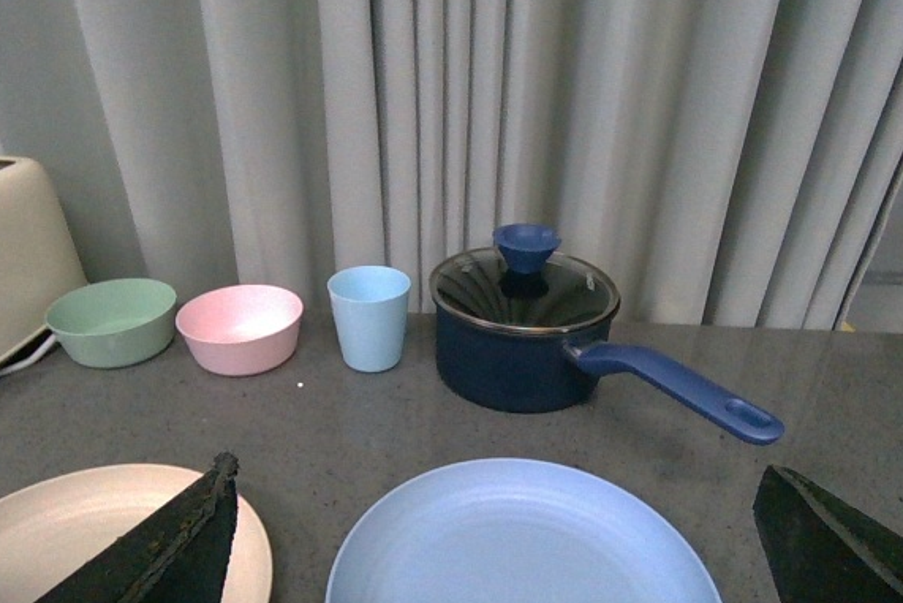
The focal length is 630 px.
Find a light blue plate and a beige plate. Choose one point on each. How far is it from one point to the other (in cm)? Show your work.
Light blue plate: pixel (525, 597), depth ~ 38.3 cm
Beige plate: pixel (27, 564), depth ~ 39.1 cm
Gap across the image ~ 31.1 cm
Depth gap = 39.1 - 38.3 = 0.8 cm
Distance = sqrt(gap across the image**2 + depth gap**2) = sqrt(31.1**2 + 0.8**2) = 31.1 cm
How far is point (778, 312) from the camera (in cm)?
70.0
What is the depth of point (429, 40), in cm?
55.4
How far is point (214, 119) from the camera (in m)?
0.639
